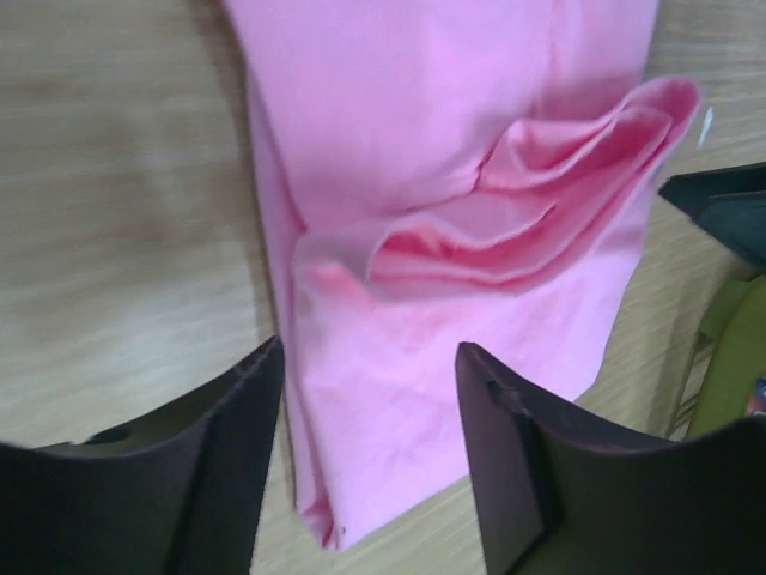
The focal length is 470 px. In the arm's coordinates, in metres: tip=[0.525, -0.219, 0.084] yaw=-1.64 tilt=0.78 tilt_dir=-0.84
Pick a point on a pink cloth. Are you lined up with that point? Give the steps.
Pink cloth: at (461, 152)
Going straight down, the gripper lands at: (309, 304)
Error right in the image ~ 0.073 m
Error up in the image ~ 0.055 m
Image right, in the arm's axes = (cos(yaw), sin(yaw)) = (cos(-1.64), sin(-1.64)) = (-0.069, -0.998)
Image up, in the arm's axes = (-sin(yaw), cos(yaw)) = (0.998, -0.069)
Move = error right * image right + error up * image up = 0.073 * (-0.069, -0.998) + 0.055 * (0.998, -0.069) = (0.050, -0.077) m
Target = tip + move = (0.525, -0.219) + (0.050, -0.077) = (0.575, -0.296) m
Length of the move = sqrt(0.050**2 + (-0.077)**2) = 0.092 m
Lined up (within 0.02 m)? 0.092 >= 0.02, so no
